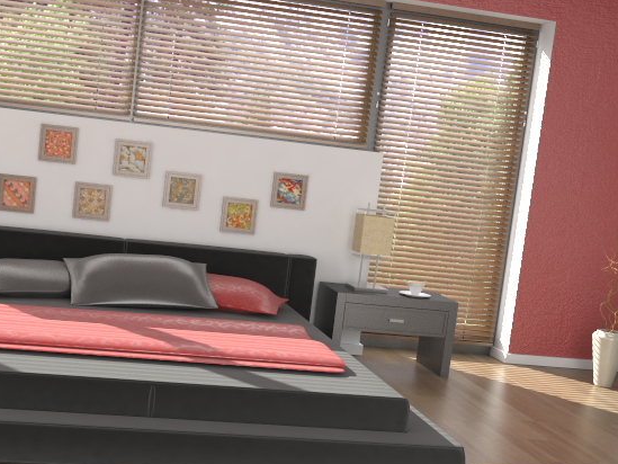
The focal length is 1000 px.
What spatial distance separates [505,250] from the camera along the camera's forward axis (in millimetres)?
6433

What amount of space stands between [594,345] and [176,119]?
2.77 metres

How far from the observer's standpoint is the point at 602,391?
18.9ft

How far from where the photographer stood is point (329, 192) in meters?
5.81

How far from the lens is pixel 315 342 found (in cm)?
417

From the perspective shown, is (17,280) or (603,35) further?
(603,35)

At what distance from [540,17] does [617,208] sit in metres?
1.28

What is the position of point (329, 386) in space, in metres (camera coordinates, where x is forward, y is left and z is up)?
(3.61, -0.07, -0.56)

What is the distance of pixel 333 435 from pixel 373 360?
7.91 ft

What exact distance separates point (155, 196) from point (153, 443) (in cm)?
255

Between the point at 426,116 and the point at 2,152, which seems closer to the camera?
the point at 2,152

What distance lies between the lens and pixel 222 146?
18.5 feet

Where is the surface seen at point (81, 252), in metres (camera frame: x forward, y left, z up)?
(5.32, 1.22, -0.11)

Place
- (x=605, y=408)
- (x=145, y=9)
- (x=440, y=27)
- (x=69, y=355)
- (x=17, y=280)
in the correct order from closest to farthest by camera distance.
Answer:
(x=69, y=355), (x=17, y=280), (x=605, y=408), (x=145, y=9), (x=440, y=27)

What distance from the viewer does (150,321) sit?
4.30m

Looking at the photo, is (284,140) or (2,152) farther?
(284,140)

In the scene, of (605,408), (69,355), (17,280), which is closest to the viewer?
(69,355)

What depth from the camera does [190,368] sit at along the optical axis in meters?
3.62

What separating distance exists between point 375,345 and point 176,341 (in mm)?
2670

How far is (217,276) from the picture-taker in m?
5.17

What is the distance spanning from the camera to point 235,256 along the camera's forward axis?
5522 millimetres

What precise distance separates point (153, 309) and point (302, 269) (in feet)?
3.56

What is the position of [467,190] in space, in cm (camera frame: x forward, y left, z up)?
(637, -100, 26)
